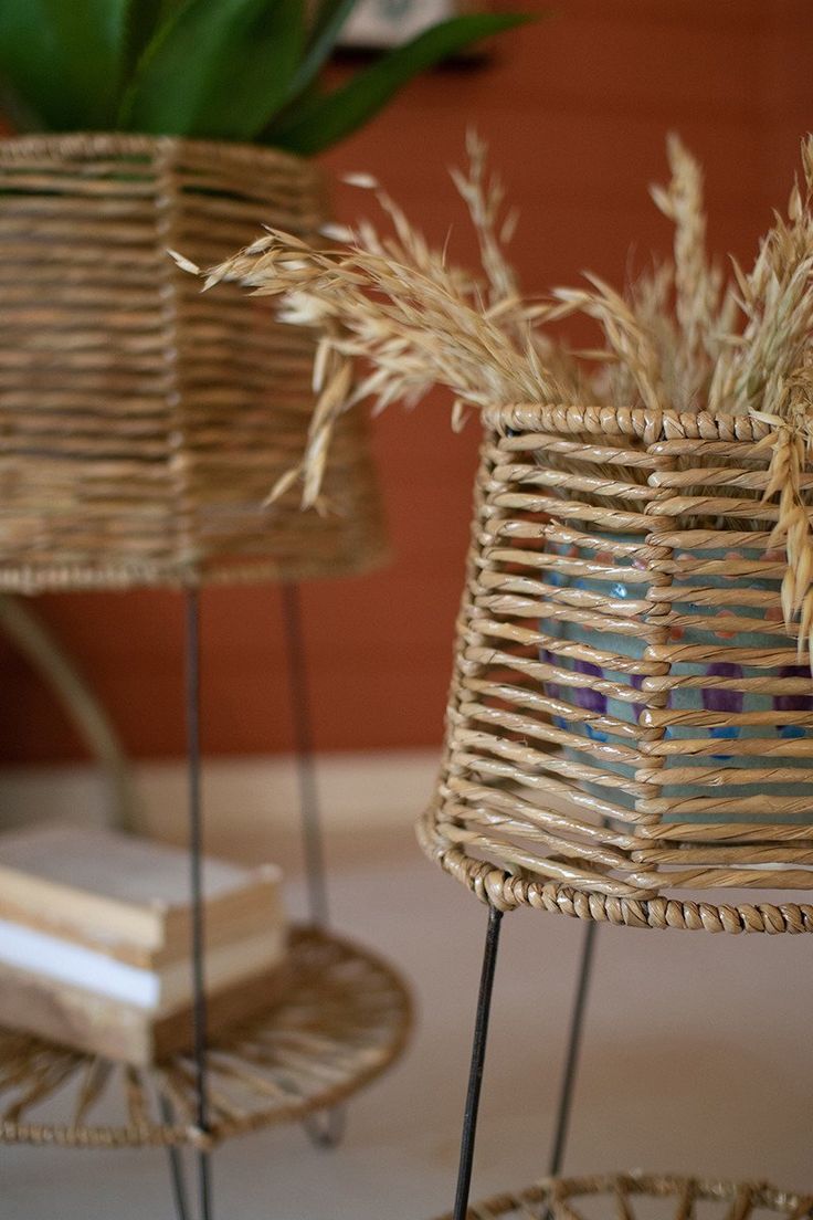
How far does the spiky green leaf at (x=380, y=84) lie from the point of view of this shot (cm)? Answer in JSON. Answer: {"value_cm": 110}
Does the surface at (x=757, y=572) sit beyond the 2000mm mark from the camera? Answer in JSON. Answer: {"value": false}
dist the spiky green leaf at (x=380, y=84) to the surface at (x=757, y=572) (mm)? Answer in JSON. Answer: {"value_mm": 445}
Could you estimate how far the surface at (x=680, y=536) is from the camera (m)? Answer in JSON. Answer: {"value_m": 0.78}
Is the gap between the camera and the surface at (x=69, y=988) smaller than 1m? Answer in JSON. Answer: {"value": false}
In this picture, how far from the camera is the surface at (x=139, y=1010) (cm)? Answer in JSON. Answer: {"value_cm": 115}
